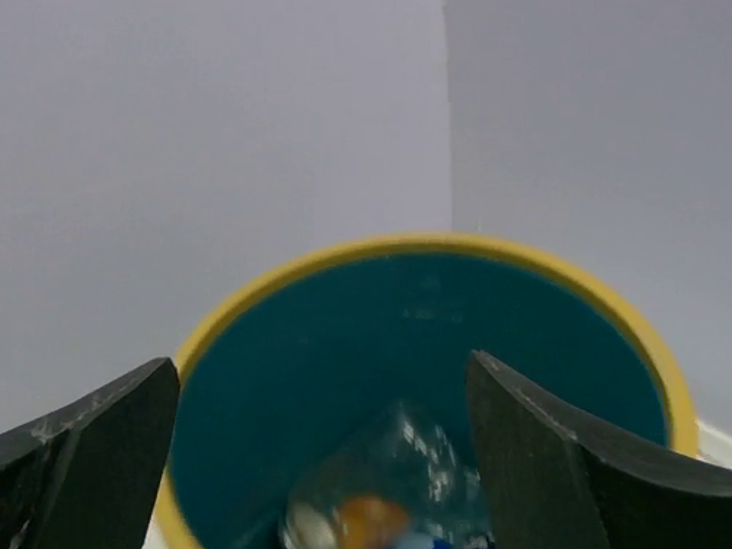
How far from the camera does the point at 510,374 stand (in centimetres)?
12.7

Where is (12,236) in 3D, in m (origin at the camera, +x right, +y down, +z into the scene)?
(-0.248, -0.027, 0.390)

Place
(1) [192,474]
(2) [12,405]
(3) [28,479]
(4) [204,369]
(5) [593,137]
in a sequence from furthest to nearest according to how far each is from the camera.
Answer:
(5) [593,137], (2) [12,405], (4) [204,369], (1) [192,474], (3) [28,479]

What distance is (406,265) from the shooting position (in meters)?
0.369

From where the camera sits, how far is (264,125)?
485 mm

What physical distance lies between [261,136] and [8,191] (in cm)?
19.8

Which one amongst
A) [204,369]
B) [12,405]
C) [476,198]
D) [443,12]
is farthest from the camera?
[476,198]

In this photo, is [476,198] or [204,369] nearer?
[204,369]

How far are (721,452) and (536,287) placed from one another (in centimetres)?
34.2

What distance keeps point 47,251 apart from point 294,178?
217 millimetres

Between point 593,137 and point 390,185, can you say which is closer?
point 593,137

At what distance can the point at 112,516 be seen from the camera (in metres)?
0.102

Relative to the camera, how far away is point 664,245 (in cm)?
51.9

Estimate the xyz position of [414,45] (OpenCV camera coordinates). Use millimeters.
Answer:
(45, -216, 554)

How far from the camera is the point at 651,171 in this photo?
0.497 meters

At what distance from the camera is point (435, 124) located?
616mm

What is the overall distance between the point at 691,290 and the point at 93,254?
0.506 meters

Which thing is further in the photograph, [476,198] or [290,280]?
[476,198]

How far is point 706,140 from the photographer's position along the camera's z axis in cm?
45.0

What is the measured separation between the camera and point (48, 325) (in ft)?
1.417

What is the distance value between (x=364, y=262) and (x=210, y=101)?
7.57 inches

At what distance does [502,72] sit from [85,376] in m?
0.473

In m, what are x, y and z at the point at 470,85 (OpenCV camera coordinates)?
(0.107, -0.194, 0.603)
